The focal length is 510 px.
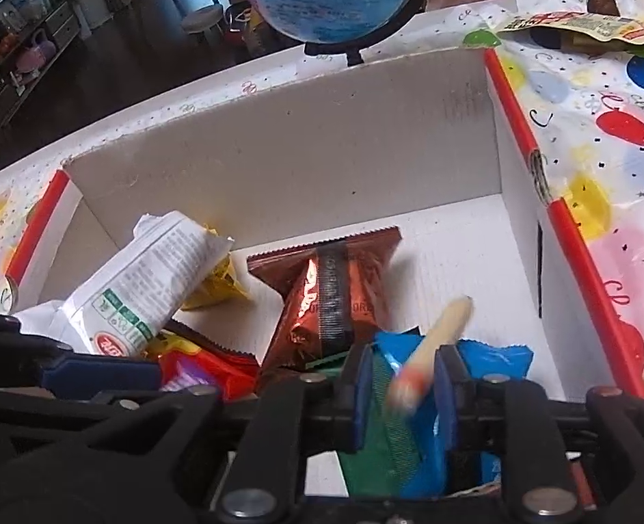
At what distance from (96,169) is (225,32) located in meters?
2.58

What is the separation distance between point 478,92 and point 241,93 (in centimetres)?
32.4

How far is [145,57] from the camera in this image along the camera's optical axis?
289.9 centimetres

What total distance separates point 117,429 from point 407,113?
23.8 centimetres

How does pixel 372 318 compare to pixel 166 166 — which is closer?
pixel 372 318

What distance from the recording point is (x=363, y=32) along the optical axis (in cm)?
35.2

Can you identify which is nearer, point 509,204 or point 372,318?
point 372,318

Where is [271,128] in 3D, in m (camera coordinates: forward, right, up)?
(0.284, -0.030, 0.075)

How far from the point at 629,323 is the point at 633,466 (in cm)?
19.4

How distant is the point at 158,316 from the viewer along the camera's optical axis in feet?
0.77

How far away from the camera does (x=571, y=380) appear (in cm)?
18.6

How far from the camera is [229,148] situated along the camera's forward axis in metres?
0.29

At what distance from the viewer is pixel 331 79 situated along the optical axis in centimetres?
26.1

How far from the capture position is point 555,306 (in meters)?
0.20

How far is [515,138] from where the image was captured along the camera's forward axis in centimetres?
19.8

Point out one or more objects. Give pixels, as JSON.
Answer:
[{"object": "pale snack stick", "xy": [428, 349]}, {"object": "blue packet", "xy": [481, 360]}]

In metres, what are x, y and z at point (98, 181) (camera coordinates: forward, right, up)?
(0.311, -0.149, 0.050)

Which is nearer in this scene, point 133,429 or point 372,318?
point 133,429
